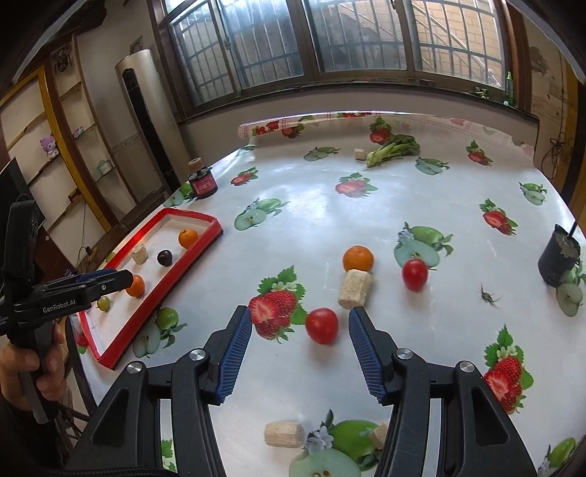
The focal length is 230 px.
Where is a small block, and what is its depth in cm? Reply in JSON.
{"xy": [281, 433], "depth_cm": 13.3}
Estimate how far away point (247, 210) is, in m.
0.400
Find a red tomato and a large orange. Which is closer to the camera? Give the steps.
Red tomato: at (320, 321), depth: about 19.5 cm
Large orange: at (135, 290), depth: about 28.3 cm
Depths: 19.5 < 28.3
Closer to the camera: red tomato
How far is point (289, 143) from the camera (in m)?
0.611
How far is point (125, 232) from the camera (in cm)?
146.8
